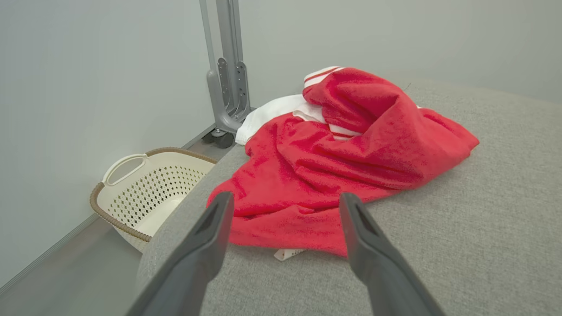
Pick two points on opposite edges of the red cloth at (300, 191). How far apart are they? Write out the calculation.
Actual span ≈ 16.4 cm
Edge pixels: (237, 243), (412, 101)
Span in pixels = √((412 - 237)² + (243 - 101)²) = 225 px
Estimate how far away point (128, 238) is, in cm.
52.0
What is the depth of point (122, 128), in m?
0.598
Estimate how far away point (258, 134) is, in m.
0.277
